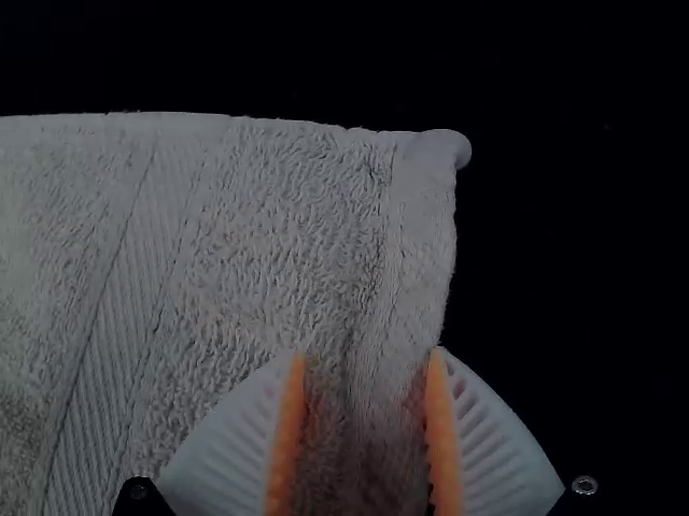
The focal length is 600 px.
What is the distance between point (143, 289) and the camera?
0.14 meters

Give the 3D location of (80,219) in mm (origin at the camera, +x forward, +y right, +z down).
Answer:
(144, -73, -13)

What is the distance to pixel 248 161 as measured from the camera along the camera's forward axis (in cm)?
14.5

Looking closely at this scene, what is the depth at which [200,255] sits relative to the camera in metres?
0.14

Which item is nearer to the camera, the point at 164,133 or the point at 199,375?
the point at 199,375

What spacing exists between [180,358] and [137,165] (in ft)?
0.18

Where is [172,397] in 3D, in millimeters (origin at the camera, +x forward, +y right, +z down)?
(124, -40, 28)

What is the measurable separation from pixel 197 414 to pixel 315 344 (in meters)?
0.03

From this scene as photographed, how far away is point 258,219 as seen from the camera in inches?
5.46

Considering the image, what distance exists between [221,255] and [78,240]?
0.138 ft

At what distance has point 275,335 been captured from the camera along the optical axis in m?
0.13

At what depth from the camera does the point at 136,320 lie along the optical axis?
0.13 metres

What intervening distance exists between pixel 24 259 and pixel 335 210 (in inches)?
3.42

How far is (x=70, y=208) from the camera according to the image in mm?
146

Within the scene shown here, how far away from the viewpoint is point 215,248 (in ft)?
0.45

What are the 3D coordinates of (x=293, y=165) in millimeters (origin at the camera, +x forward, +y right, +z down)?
(143, -14, -25)

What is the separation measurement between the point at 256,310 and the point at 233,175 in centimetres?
3.6

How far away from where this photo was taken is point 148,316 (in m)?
0.13

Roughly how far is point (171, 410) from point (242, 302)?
0.03 m
